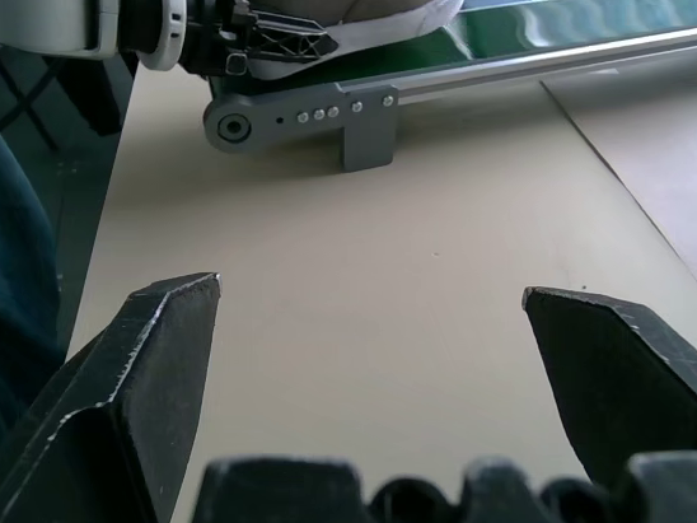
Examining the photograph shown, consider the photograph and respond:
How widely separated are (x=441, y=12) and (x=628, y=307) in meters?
0.32

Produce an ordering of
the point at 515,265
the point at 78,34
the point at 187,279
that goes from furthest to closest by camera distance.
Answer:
1. the point at 515,265
2. the point at 78,34
3. the point at 187,279

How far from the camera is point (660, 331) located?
0.07 metres

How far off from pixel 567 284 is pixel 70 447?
1.014ft

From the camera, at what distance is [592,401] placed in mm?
81

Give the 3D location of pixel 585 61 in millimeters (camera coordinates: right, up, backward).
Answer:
(178, 150, -380)

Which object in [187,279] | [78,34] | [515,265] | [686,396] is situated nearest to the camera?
[686,396]

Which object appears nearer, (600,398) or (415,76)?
(600,398)

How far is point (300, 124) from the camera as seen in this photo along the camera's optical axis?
32.3cm

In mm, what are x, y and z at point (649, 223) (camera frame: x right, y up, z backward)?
(210, 27, -354)

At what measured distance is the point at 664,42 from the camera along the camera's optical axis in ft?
1.29

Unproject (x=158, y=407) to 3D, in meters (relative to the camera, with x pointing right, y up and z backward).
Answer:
(-0.026, -0.020, -0.067)

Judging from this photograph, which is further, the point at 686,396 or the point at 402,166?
the point at 402,166

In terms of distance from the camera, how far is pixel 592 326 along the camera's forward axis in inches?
3.18

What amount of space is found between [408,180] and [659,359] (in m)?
0.32

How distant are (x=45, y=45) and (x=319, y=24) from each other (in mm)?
152

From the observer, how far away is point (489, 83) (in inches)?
14.14

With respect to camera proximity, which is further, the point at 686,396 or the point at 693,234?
the point at 693,234

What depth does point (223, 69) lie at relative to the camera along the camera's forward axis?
0.938 feet

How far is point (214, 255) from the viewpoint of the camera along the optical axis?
0.32 metres

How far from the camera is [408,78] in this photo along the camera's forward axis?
0.34m
